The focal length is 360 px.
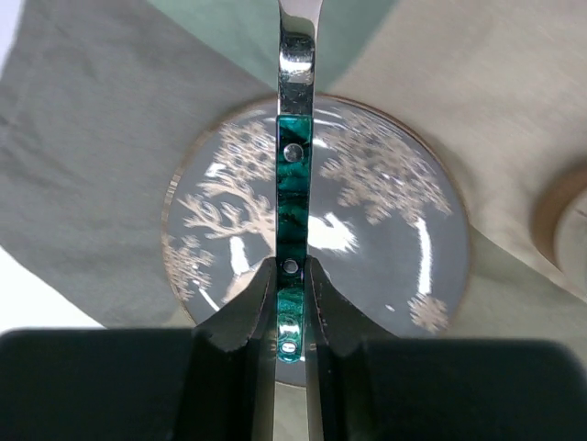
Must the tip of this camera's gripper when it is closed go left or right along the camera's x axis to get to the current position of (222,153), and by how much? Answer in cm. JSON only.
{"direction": "left", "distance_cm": 4.8}

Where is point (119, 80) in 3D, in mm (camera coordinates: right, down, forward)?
(-124, -103, 252)

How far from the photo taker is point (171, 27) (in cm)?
23.4

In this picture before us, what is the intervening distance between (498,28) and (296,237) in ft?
0.574

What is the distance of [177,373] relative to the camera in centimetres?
3.3

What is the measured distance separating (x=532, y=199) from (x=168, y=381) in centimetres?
24.6

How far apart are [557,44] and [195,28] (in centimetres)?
21.4

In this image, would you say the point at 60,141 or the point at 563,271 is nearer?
the point at 563,271

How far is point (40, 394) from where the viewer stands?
3.1 cm

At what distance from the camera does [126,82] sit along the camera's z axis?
0.251 m

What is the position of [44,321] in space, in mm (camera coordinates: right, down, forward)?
(-240, 92, 341)

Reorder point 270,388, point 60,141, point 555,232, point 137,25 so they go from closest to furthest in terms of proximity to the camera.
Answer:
1. point 270,388
2. point 555,232
3. point 137,25
4. point 60,141

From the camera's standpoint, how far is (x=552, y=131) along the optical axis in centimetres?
20.7

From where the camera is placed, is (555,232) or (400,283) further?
(400,283)

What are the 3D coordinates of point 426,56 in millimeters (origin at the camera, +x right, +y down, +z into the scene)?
(78, -100, 210)

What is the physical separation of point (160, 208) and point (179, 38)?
0.120m

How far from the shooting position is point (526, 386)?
0.031m

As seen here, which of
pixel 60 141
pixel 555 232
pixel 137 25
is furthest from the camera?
pixel 60 141

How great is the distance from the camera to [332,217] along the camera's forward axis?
0.247 m

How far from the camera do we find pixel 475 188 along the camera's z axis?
22.4 centimetres

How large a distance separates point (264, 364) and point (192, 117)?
8.15 inches

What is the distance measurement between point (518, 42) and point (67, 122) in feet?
1.012

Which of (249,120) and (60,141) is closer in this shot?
(249,120)

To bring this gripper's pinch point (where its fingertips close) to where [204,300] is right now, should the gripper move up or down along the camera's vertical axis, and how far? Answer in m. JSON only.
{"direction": "down", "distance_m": 0.042}

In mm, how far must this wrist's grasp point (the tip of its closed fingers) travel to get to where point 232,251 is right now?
128

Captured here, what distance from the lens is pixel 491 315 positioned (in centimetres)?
24.6

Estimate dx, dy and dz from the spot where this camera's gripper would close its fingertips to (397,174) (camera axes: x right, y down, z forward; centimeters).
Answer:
(6.7, -5.0, 7.7)
